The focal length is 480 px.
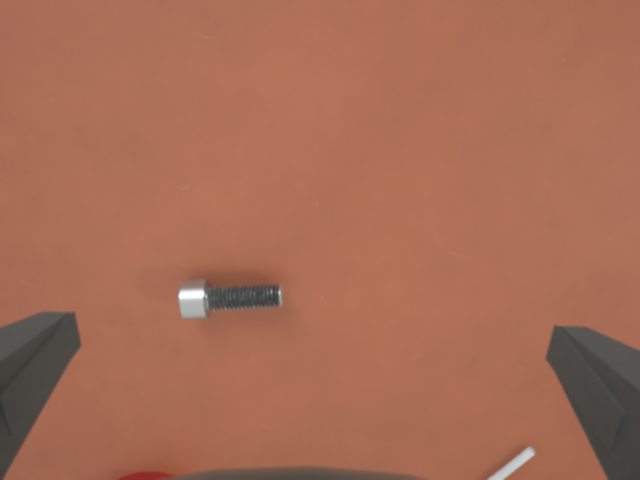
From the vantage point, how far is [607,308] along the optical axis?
32.6 centimetres

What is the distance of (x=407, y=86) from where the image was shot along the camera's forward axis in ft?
0.856

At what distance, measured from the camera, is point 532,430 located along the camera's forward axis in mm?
375

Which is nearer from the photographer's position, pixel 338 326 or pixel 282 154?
pixel 282 154

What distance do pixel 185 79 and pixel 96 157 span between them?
70 mm

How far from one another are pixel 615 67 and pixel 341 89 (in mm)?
148

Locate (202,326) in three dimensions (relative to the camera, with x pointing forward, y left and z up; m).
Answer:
(0.328, 0.080, -0.059)

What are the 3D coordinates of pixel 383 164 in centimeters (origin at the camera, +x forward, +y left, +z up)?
(28.0, -3.7, 4.4)

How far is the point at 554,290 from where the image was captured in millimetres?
319

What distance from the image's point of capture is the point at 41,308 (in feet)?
1.048

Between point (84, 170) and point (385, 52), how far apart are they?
183mm

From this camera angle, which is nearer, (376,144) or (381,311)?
(376,144)

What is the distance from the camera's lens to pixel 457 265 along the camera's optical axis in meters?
0.310

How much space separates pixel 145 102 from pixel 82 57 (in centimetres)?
3.7

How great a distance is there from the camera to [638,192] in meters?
0.290

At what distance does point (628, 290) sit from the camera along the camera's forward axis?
1.050 ft

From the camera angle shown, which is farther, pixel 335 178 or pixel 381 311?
pixel 381 311

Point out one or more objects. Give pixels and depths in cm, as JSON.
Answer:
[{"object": "bolt", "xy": [210, 299], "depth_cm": 29.8}]
